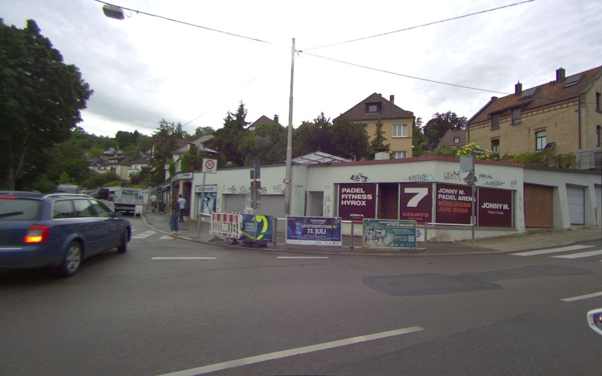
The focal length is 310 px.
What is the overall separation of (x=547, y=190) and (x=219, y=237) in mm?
17901

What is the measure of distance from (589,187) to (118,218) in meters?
24.6

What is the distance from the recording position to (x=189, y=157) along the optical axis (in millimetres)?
24064

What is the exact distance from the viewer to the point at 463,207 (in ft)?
46.0

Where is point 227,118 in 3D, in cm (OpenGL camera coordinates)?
(-787, 715, -3205)

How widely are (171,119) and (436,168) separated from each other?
73106mm

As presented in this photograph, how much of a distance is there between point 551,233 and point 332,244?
36.1 feet

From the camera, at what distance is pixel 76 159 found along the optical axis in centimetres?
6595

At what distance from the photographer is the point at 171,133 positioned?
2817 inches

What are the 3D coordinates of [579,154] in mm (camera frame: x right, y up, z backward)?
(19556, 2468, -21852)

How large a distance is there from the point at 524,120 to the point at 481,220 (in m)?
24.8

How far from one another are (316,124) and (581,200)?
1704cm

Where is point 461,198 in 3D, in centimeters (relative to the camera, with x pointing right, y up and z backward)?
(716, -34, -1394)

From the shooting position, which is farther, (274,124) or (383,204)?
(274,124)

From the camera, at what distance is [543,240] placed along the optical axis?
40.7 ft

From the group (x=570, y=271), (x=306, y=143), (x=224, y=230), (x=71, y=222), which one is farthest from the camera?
(x=306, y=143)

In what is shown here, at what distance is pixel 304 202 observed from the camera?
1653cm

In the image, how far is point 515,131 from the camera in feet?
109

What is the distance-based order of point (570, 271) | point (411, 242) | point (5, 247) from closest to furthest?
1. point (5, 247)
2. point (570, 271)
3. point (411, 242)

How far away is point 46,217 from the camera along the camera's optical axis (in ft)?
16.5

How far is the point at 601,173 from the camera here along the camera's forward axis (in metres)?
19.6

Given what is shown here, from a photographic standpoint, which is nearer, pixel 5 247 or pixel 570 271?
pixel 5 247

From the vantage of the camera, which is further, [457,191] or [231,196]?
[231,196]
